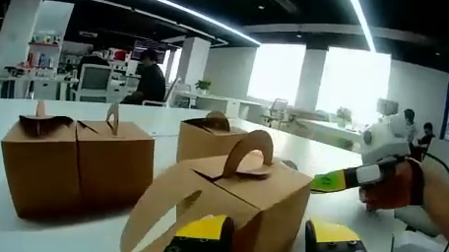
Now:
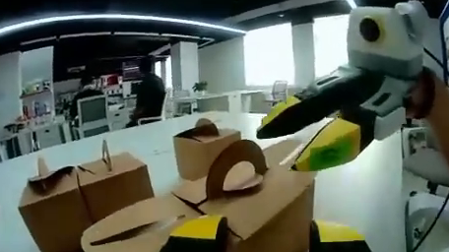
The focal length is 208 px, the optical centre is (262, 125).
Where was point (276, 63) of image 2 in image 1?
[281, 81]
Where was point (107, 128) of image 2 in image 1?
[104, 100]
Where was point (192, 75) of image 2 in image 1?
[198, 72]
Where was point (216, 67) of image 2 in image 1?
[222, 70]
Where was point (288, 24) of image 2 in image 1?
[304, 46]
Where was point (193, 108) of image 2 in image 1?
[191, 105]
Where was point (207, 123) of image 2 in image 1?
[220, 117]
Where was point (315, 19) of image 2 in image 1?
[330, 48]
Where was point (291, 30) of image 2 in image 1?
[305, 53]
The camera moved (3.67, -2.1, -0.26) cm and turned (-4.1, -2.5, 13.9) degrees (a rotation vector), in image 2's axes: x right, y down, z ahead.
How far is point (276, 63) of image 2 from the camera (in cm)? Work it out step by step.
In image 1: (281, 81)
Lens distortion: small
Without the rotation = (281, 81) rotated by (4.1, 2.5, -13.9) degrees = (277, 61)
Disparity in y = 61 − 63 = -2 px, too small to triangulate
Estimated depth ≈ 469.7 cm
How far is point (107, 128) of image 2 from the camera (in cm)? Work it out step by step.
In image 1: (104, 100)
Lens distortion: too large to triangulate
Estimated depth ≈ 202.4 cm
